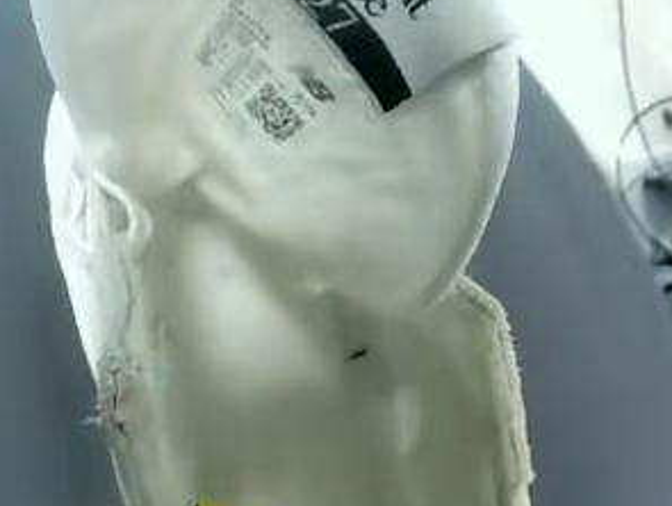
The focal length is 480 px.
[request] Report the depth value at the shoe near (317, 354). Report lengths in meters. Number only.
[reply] 0.160
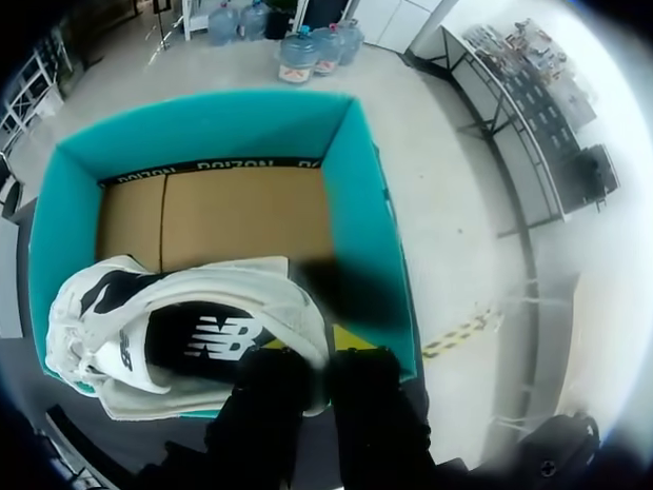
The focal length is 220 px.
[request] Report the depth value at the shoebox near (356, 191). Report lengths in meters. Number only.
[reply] 0.234
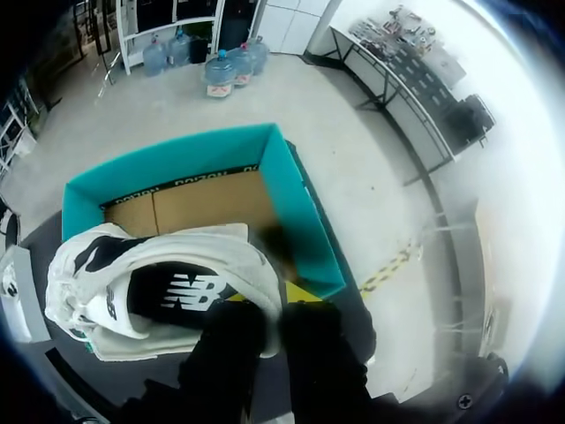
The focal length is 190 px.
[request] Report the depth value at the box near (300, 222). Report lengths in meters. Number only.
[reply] 0.307
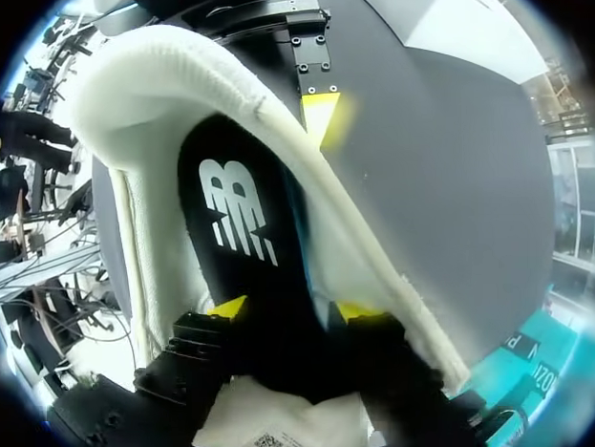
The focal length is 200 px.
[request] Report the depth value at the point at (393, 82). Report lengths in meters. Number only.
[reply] 0.120
